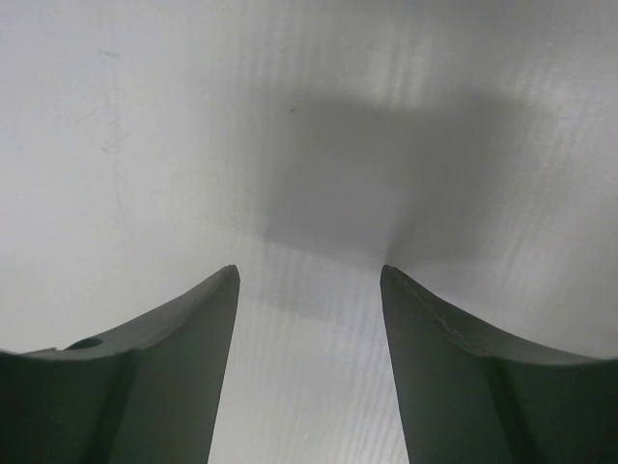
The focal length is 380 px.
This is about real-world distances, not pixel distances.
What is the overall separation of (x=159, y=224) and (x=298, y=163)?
0.272 ft

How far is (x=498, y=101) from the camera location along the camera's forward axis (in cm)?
11.8

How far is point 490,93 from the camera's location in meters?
0.12

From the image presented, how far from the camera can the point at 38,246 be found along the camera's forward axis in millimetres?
227

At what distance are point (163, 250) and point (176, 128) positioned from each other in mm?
65

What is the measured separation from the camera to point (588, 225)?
0.12m

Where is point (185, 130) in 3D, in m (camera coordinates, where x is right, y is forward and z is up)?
(-0.053, 0.160, 0.045)

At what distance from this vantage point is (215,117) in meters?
0.15

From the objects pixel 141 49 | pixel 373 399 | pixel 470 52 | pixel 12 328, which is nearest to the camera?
pixel 470 52

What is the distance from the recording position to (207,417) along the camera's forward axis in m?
0.11

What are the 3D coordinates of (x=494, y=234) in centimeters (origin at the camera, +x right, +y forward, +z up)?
(6.6, 13.5, 0.1)

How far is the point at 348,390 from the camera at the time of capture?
0.624 ft

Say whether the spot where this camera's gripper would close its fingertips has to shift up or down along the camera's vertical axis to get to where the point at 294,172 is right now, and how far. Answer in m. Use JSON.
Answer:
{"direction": "up", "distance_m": 0.043}

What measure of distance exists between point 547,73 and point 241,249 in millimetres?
133

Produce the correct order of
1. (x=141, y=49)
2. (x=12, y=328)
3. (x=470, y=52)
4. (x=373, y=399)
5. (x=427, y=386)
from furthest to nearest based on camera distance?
(x=12, y=328)
(x=373, y=399)
(x=141, y=49)
(x=470, y=52)
(x=427, y=386)

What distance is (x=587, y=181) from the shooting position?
11.9cm

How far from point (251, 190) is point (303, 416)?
131 mm

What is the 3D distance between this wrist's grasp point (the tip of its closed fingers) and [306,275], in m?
0.02

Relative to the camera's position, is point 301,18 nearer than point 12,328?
Yes

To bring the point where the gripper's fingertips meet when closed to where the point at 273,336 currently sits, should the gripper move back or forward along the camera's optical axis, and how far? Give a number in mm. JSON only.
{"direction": "forward", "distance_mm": 43}

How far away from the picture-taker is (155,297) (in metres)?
0.21

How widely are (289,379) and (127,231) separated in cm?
11.6

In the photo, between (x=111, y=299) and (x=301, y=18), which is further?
(x=111, y=299)

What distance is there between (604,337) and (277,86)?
0.15m

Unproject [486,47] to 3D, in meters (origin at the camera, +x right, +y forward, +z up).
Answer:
(0.054, 0.113, 0.057)

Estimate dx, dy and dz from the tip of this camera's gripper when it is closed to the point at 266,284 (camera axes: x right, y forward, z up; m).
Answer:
(-0.020, 0.030, -0.005)

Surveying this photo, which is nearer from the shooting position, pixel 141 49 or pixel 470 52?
pixel 470 52
